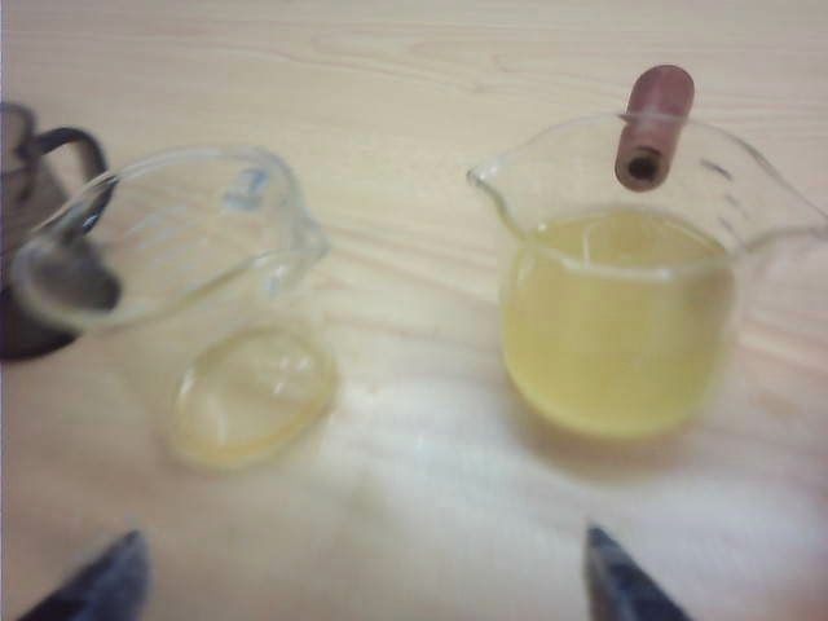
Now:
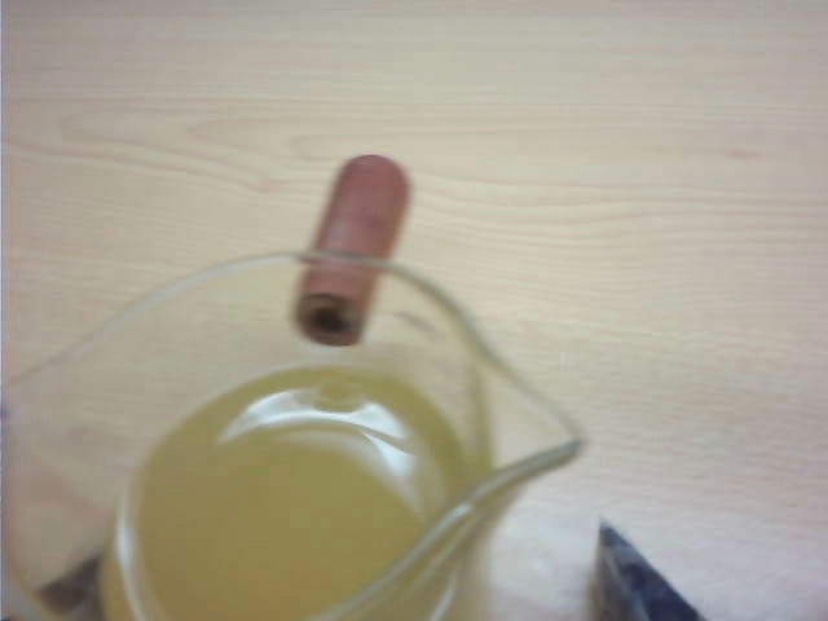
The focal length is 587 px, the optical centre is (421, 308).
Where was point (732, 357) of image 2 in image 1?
out of view
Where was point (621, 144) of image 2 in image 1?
[771, 66]
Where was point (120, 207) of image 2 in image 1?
[370, 100]
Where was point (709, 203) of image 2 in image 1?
out of view
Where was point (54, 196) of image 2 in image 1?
[320, 91]
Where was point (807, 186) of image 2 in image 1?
out of view
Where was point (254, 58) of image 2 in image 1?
out of view
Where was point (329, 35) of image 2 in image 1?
out of view
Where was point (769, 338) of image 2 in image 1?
out of view
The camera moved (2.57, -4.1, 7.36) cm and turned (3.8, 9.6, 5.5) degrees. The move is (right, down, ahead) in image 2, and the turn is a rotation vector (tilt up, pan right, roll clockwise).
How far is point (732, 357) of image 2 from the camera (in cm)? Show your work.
In image 1: out of view, so can't triangulate
Estimated depth ≈ 14.1 cm
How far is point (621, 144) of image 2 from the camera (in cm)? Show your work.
In image 1: (771, 66)
Lens distortion: small
Without the rotation = (771, 66) rotated by (-3.8, -9.6, -5.5) degrees = (622, 102)
Shift in y = 102 − 144 = -42 px
Pixels from centre = 102 − 308 = -206 px
Depth = (focal length × move down − pixels from centre × move ahead) ÷ shift = (587 × (-4.1) − (-206) × 7.36) ÷ (-42) = (-2406.7 − (-1516.16)) ÷ (-42) = -890.54 ÷ (-42) = 21.2 cm
